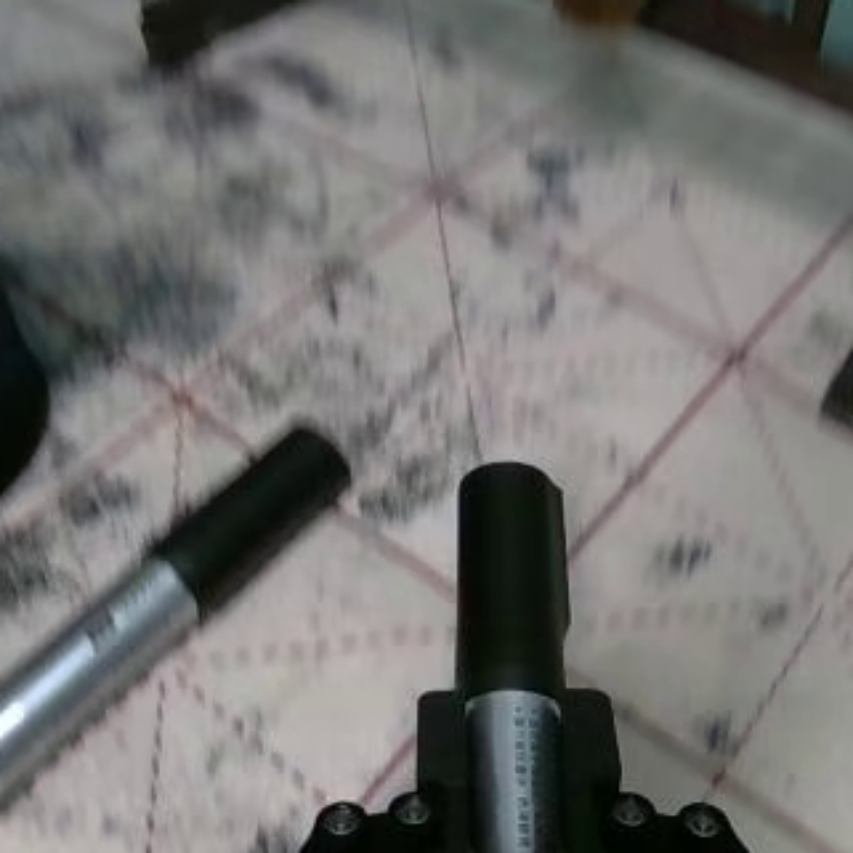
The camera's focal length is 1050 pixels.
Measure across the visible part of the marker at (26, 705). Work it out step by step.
Physical size ≈ 1.4 cm
Opposite edges: (5, 682), (60, 743)
Size in pixels = √((60 - 5)² + (743 - 682)²) = 82 px
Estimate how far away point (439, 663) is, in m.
0.198
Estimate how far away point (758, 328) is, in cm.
25.3
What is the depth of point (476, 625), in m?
0.163
